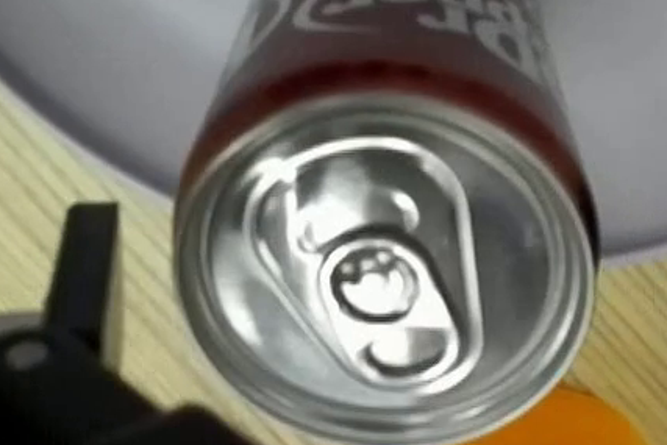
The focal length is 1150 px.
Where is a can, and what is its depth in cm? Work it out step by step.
Pixel: (385, 214)
Edge pixels: (175, 229), (566, 121)
Apparent span = sqrt((566 - 175)**2 + (229 - 121)**2) = 406 px
True span ~ 5.5 cm
Depth = focal length * true span / apparent span = 1150 * 5.5 / 406 = 15.6 cm
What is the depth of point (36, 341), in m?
0.12
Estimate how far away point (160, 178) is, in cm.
25.4
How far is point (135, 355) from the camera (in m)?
0.29
